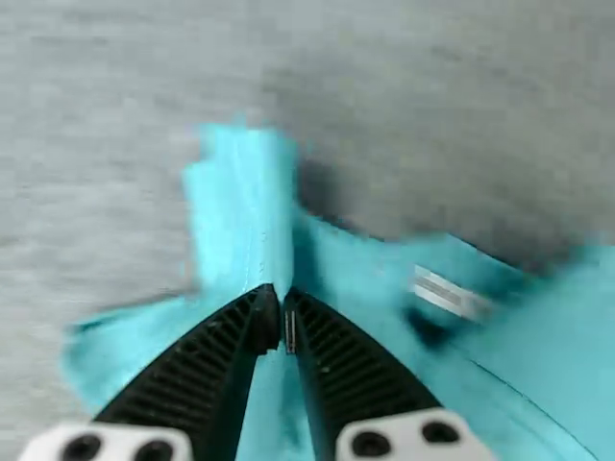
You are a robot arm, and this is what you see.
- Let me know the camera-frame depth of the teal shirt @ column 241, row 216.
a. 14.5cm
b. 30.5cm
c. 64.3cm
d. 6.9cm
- a
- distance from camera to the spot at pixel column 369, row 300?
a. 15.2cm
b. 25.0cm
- a
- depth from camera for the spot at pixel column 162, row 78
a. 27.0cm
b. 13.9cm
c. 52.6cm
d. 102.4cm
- b
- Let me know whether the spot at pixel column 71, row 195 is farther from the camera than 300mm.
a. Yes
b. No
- b
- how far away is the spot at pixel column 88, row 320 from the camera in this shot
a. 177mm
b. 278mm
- a
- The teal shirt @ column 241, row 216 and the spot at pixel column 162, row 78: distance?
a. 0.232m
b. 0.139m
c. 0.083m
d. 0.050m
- d
